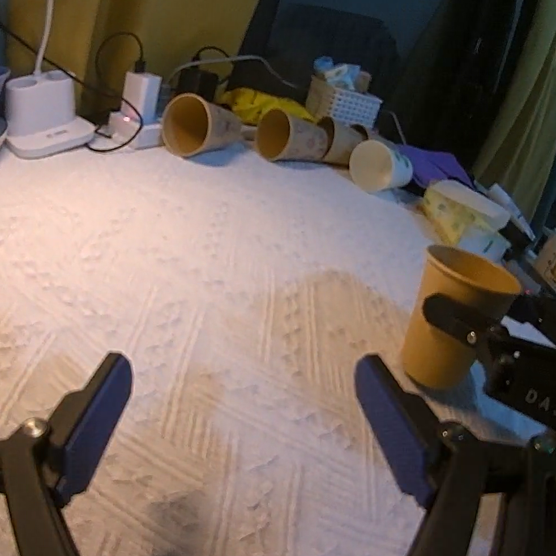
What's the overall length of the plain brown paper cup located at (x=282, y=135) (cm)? 10.0
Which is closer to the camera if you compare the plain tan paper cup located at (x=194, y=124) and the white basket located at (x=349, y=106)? plain tan paper cup
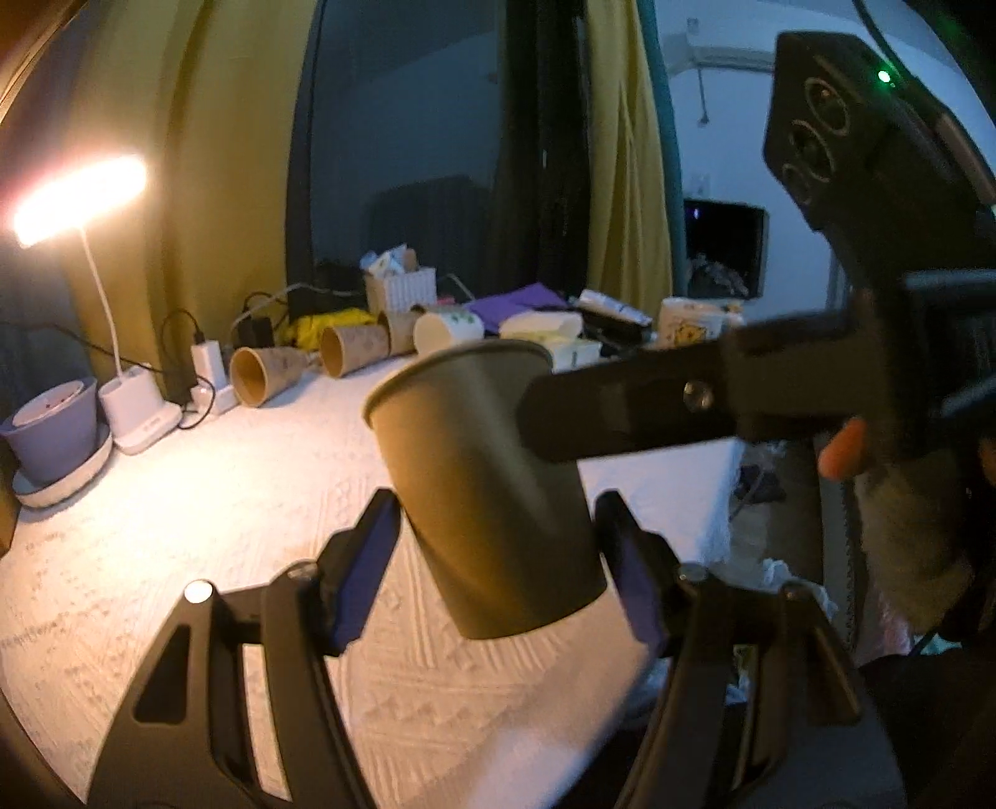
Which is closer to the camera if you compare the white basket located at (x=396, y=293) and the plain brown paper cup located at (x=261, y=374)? plain brown paper cup
